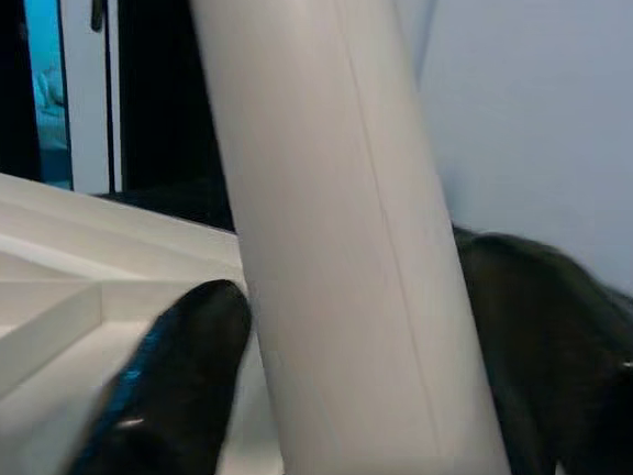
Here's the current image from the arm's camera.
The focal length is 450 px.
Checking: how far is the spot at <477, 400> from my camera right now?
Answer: 7.7 centimetres.
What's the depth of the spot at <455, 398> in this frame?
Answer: 7.4 centimetres.
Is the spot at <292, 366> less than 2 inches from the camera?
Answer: No.
